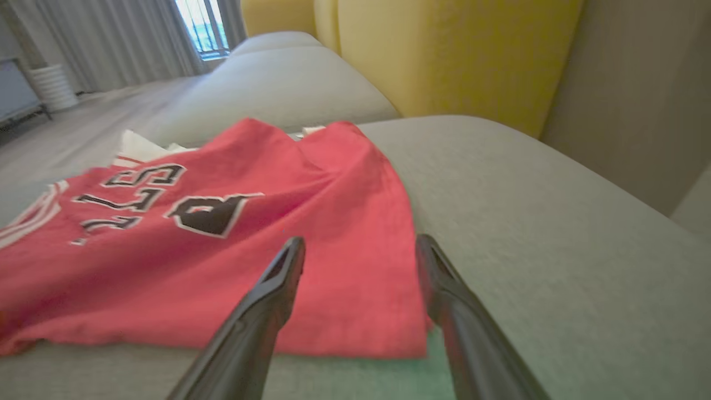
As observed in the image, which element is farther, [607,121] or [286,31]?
[286,31]

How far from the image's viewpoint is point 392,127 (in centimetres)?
38.6

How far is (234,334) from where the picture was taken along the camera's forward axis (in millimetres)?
67

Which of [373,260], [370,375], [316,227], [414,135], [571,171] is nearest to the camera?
[370,375]

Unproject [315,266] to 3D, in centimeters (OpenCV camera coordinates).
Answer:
(-2.6, 2.9, 18.0)

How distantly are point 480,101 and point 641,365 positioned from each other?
534 mm

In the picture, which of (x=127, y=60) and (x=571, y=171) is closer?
(x=571, y=171)

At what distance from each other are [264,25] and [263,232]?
2.74 metres

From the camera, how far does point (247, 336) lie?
6.7 cm

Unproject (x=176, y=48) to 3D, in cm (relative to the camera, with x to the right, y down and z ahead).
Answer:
(-195.6, -189.8, 289.4)

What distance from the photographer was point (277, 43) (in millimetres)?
1584

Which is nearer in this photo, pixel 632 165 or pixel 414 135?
pixel 414 135

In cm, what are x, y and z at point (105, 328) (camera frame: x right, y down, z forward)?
(-14.0, 5.9, 14.8)

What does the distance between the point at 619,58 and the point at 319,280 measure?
646 millimetres

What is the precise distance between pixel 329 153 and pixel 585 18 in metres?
0.58

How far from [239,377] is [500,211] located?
0.724ft

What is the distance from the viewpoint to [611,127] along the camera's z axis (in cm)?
49.0

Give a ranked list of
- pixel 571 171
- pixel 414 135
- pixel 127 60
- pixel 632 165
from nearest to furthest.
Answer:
pixel 571 171, pixel 414 135, pixel 632 165, pixel 127 60

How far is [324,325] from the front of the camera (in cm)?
14.9

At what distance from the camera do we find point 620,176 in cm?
49.4

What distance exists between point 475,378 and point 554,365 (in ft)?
0.34

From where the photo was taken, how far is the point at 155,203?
0.752 ft

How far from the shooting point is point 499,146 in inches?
12.67
